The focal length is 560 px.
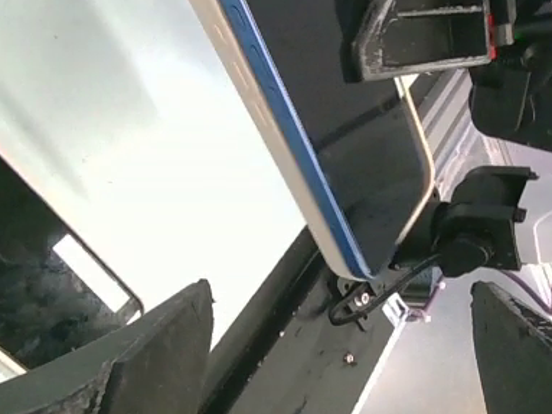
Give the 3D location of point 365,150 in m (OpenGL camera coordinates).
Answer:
(0.035, 0.022, -0.217)

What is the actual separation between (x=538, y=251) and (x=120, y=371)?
403 mm

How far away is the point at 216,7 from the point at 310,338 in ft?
1.13

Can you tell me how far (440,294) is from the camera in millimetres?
622

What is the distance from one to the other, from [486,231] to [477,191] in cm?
4.1

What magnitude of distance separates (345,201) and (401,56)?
6.4 centimetres

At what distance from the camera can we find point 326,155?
199 mm

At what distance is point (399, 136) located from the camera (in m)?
0.24

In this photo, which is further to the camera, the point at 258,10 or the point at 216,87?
the point at 216,87

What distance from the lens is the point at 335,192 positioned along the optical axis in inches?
7.95

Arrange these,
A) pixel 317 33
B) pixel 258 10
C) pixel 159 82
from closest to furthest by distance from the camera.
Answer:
pixel 258 10 < pixel 317 33 < pixel 159 82

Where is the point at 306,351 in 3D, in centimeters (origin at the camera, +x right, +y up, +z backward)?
(2.6, -12.0, -46.4)

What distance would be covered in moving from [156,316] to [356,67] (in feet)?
0.42

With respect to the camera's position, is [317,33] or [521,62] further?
[521,62]

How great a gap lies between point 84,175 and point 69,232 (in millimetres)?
38

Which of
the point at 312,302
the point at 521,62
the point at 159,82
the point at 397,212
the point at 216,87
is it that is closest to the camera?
the point at 397,212

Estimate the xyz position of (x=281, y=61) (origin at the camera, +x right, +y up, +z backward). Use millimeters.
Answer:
(2, 47, -184)

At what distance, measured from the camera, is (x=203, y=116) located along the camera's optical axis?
41.3 cm

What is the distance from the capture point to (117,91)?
367mm

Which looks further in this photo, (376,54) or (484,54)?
(484,54)

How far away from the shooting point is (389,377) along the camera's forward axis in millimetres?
548

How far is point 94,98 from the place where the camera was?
0.36m

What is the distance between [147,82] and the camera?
0.38m
